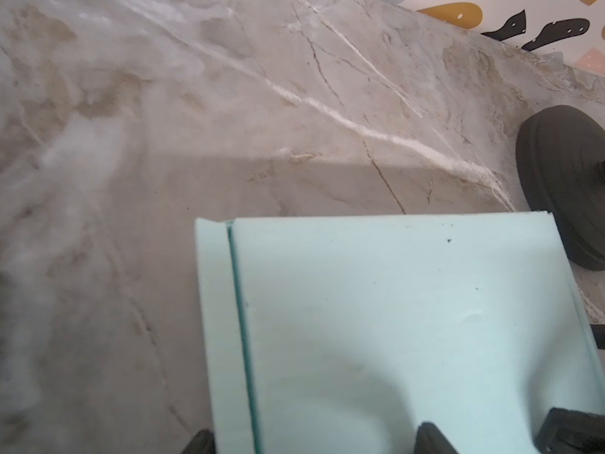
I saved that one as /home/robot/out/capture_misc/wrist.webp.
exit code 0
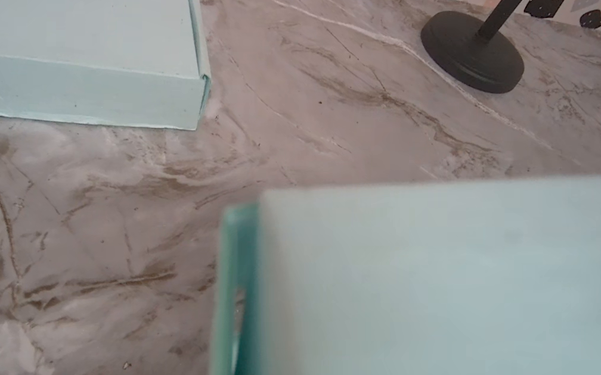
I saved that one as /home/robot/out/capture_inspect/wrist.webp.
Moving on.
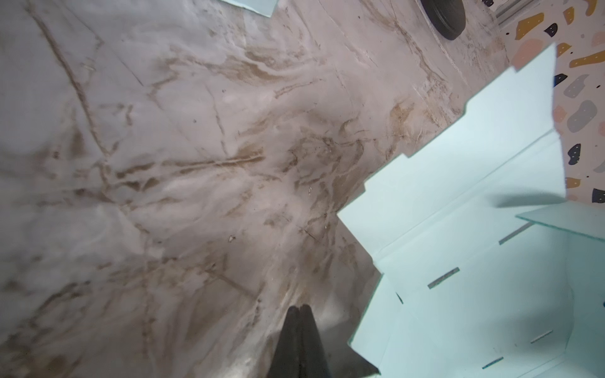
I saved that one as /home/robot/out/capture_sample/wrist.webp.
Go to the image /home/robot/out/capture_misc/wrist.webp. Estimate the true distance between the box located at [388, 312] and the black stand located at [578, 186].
Approx. 7.8 inches
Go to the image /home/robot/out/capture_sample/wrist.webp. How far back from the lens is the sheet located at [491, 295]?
Approx. 5.8 inches
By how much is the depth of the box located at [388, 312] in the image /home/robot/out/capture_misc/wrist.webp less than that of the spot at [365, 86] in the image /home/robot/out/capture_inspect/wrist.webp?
11.8 inches
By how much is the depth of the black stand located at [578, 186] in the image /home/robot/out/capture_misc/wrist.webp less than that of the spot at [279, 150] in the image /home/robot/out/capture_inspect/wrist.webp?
3.6 inches
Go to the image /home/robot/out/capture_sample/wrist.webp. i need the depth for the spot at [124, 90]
Approx. 4.4 inches
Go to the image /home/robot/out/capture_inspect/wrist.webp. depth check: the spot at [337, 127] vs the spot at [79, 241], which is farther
The spot at [337, 127]
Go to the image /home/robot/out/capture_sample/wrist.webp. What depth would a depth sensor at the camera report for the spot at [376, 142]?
Approx. 8.1 inches
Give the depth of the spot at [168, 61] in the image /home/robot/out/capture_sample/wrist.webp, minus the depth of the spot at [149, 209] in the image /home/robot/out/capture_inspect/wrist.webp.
-4.3 inches
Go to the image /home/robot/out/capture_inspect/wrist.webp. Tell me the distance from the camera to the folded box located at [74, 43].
Approx. 9.3 inches
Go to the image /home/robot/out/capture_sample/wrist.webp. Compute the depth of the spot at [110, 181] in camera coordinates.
Approx. 4.0 inches
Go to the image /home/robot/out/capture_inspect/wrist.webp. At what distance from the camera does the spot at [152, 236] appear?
Approx. 8.9 inches
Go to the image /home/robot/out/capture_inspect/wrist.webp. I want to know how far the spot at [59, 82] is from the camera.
Approx. 9.1 inches
